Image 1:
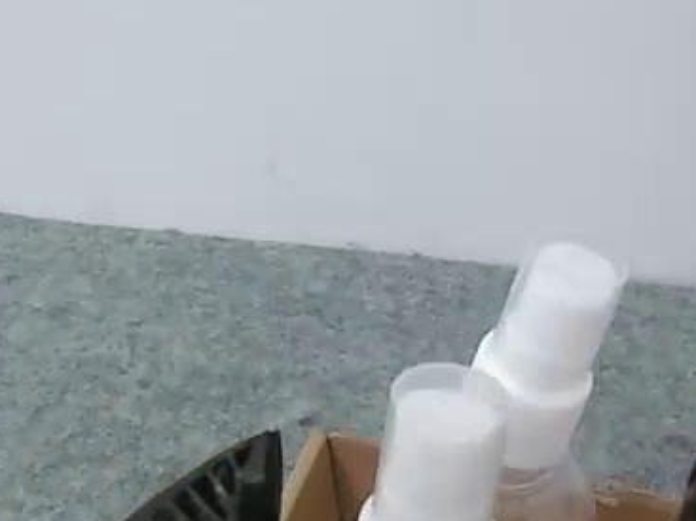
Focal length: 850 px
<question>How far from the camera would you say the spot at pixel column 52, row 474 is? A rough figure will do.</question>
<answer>Approx. 32 centimetres.</answer>
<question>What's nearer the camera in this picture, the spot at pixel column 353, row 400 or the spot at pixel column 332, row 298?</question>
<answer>The spot at pixel column 353, row 400.</answer>
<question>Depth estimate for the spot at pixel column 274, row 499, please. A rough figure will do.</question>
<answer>Approx. 11 centimetres.</answer>
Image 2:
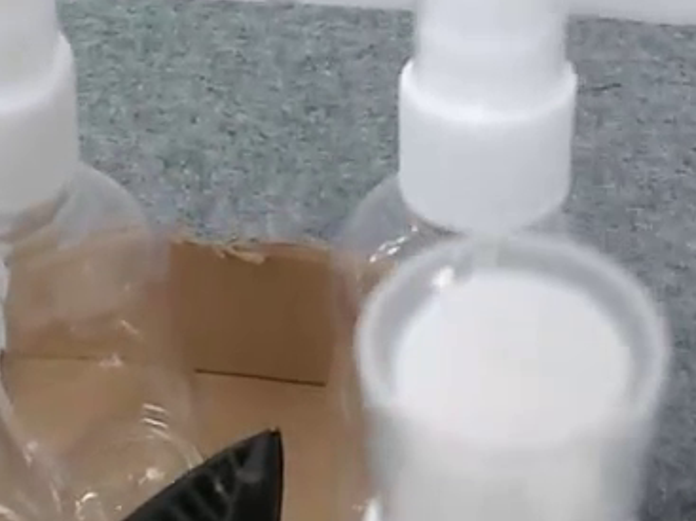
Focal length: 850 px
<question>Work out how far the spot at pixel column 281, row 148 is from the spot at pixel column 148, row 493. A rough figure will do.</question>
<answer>Approx. 13 centimetres.</answer>
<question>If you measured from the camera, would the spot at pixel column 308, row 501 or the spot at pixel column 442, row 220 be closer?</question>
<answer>The spot at pixel column 442, row 220.</answer>
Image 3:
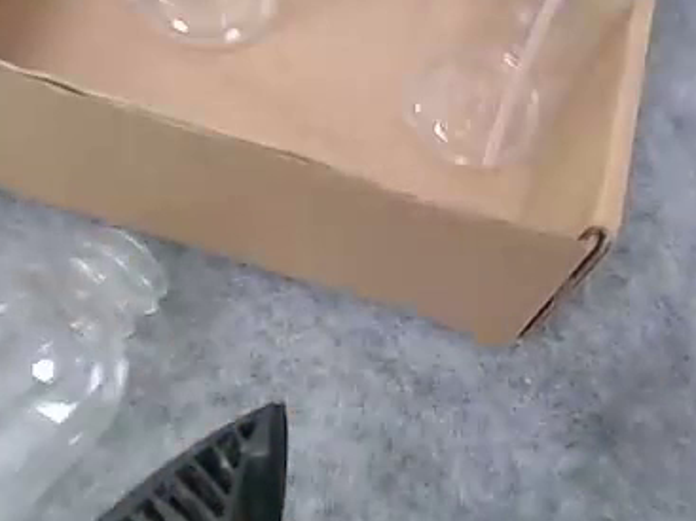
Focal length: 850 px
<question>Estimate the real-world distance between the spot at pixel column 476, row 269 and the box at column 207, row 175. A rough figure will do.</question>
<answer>Approx. 6 centimetres.</answer>
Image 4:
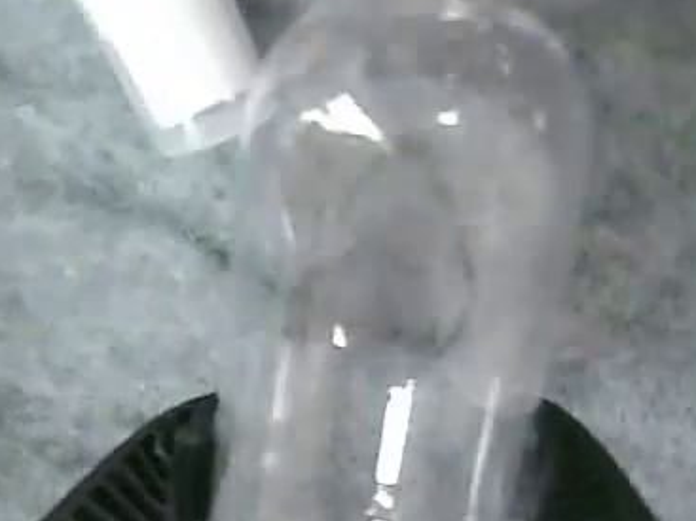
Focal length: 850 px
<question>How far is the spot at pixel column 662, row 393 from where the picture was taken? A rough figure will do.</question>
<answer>Approx. 14 centimetres.</answer>
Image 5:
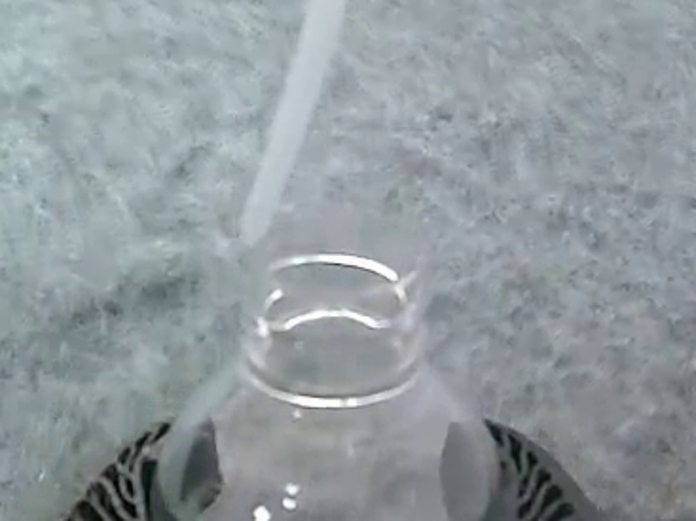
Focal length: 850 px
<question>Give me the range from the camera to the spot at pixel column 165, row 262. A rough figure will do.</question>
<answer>Approx. 23 centimetres.</answer>
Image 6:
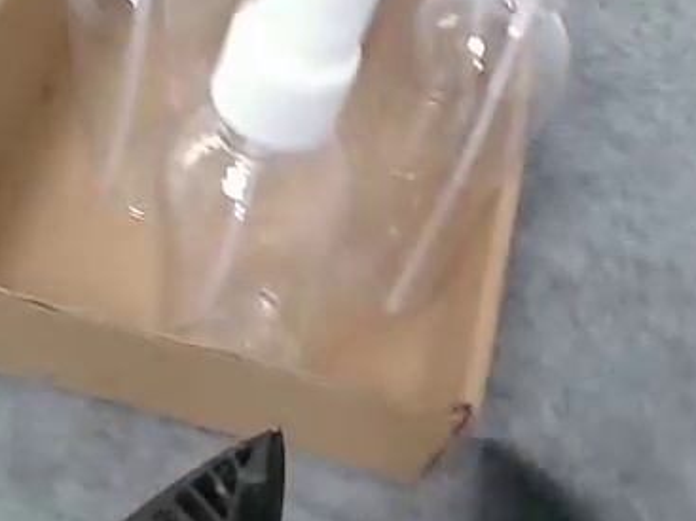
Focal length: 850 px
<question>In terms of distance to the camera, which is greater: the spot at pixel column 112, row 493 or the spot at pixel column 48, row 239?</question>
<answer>The spot at pixel column 48, row 239.</answer>
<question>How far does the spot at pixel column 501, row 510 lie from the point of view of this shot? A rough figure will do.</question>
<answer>Approx. 11 centimetres.</answer>
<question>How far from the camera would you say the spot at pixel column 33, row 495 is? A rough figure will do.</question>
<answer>Approx. 22 centimetres.</answer>
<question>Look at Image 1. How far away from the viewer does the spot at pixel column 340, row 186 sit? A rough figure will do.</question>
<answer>Approx. 41 centimetres.</answer>
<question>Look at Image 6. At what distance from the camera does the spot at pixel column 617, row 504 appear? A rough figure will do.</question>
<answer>Approx. 25 centimetres.</answer>
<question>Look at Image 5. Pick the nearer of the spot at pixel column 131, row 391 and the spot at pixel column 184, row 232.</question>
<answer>The spot at pixel column 131, row 391.</answer>
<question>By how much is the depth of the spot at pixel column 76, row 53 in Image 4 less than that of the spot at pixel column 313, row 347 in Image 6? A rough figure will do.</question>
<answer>13 centimetres.</answer>
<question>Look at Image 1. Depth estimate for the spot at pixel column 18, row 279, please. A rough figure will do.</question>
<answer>Approx. 42 centimetres.</answer>
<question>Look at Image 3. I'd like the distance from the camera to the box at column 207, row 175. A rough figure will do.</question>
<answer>Approx. 17 centimetres.</answer>
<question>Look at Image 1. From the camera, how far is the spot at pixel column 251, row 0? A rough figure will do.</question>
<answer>Approx. 37 centimetres.</answer>
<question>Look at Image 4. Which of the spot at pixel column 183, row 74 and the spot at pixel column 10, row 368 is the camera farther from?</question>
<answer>The spot at pixel column 10, row 368.</answer>
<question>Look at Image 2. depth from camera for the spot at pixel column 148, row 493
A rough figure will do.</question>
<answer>Approx. 20 centimetres.</answer>
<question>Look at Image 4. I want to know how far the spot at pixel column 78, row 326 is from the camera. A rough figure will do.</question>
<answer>Approx. 14 centimetres.</answer>
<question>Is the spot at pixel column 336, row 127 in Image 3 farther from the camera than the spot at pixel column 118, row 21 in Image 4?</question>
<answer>Yes.</answer>
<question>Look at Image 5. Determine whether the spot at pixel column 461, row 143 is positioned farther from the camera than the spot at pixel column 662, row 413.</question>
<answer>Yes.</answer>
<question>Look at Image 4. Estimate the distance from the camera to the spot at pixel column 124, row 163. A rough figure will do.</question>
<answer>Approx. 13 centimetres.</answer>
